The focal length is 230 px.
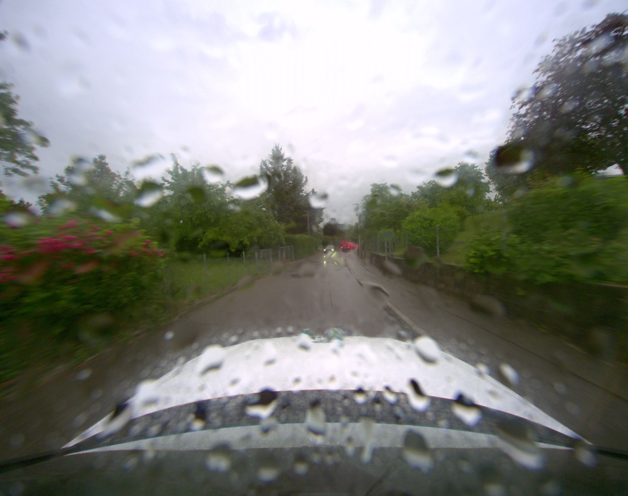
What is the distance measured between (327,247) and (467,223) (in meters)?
30.1

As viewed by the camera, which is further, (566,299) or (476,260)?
(476,260)

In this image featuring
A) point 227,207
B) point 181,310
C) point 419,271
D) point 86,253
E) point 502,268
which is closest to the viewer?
point 86,253

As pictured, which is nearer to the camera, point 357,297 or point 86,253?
point 86,253

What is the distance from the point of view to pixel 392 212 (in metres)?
20.1

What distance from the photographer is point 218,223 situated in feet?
59.5

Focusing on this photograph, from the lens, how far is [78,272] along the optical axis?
3.09 m

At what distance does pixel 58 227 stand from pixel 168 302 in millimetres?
2539

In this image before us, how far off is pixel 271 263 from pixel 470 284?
11.9 m

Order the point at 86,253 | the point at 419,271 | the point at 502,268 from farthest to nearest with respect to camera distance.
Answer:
the point at 419,271 > the point at 502,268 > the point at 86,253

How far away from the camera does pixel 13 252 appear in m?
2.48

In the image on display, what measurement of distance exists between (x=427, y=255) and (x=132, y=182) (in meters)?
10.2

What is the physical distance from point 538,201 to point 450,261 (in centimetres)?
237

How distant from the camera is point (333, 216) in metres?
68.3

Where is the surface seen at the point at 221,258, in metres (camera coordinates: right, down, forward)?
(-7.31, 0.91, 17.75)

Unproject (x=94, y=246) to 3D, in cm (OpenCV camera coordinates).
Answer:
(-298, 0, 312)

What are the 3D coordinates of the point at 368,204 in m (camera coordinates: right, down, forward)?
(10.11, -8.42, 47.63)

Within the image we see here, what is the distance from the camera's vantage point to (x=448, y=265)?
6.16 m

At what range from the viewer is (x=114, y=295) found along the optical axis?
11.8 ft

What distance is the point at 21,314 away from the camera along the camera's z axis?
2.76 metres

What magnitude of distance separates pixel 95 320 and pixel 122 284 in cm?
61

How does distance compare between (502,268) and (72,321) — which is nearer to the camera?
(72,321)

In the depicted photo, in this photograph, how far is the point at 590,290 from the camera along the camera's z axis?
9.52 ft
